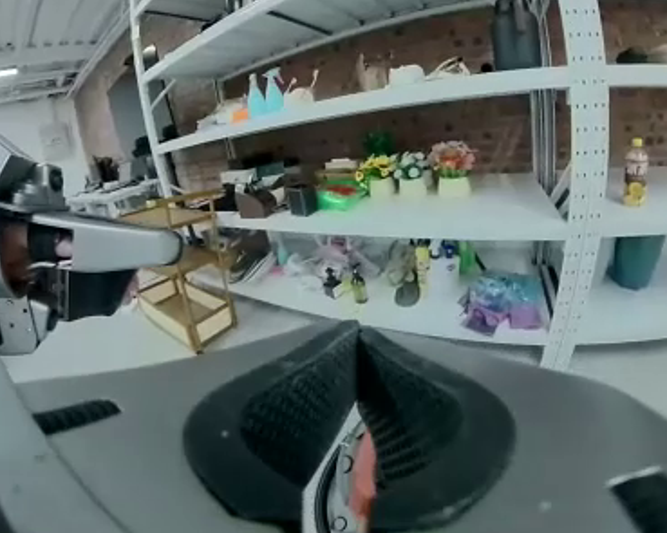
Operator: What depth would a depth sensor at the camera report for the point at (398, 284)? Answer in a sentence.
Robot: The distance between the camera and the point at (398, 284) comes out to 126.6 cm.
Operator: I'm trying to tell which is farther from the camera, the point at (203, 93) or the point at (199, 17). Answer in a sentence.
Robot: Seen from the camera, of the point at (203, 93) and the point at (199, 17) the further one is the point at (203, 93).
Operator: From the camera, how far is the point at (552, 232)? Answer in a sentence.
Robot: The distance from the camera to the point at (552, 232) is 63.8 cm.
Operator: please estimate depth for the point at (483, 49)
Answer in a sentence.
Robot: The range from the camera to the point at (483, 49) is 87.1 cm.
